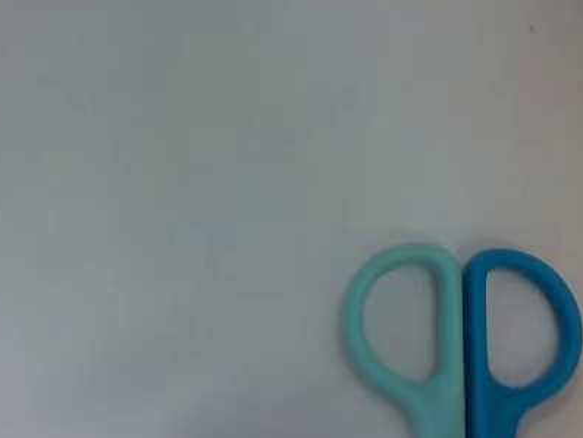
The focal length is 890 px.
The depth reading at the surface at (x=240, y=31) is 214 mm.
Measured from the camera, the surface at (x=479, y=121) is 213 mm away.
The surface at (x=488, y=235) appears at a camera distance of 206 mm.
